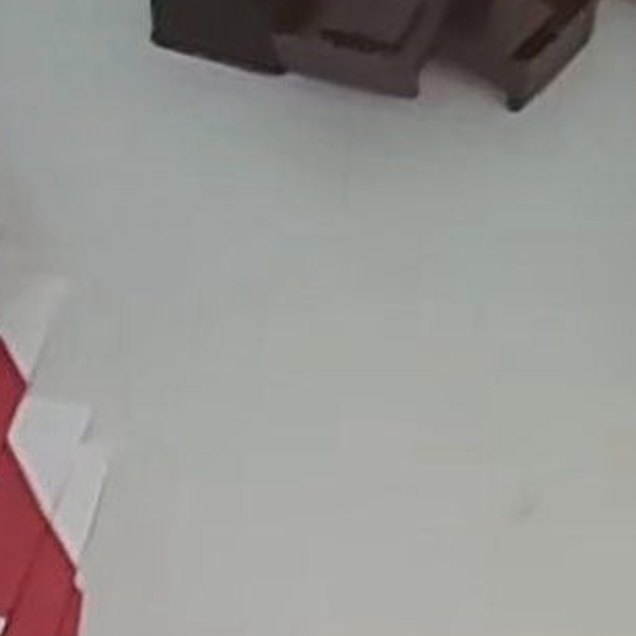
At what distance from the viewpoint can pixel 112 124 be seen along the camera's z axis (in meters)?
0.540

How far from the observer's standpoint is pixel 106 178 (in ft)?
1.727

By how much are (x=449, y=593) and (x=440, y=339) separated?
88 mm

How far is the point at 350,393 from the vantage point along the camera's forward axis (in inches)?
18.43

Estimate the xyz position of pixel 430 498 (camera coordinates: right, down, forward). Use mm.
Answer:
(33, 53, 444)

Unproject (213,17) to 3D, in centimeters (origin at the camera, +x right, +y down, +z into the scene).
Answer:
(-3.8, -11.1, 56.3)

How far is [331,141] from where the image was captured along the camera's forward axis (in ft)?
1.727

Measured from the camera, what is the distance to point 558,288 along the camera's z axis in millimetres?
492

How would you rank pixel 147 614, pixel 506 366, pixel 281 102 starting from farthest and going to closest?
pixel 281 102
pixel 506 366
pixel 147 614

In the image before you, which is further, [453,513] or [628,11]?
[628,11]

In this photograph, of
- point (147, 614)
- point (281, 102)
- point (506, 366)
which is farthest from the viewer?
point (281, 102)

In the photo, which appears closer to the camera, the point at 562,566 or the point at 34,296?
the point at 562,566

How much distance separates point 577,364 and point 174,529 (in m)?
0.134

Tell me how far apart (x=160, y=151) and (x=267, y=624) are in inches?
7.27

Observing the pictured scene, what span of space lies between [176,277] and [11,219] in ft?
0.204

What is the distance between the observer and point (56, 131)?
0.540m

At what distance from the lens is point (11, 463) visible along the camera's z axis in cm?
45.9

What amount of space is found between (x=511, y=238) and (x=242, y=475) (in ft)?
0.415

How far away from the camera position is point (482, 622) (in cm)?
42.0

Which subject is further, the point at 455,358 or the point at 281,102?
the point at 281,102

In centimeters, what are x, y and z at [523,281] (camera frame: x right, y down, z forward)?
(6.7, -1.2, 49.6)

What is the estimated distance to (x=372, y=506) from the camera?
44.3cm

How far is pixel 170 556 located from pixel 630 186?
205 millimetres
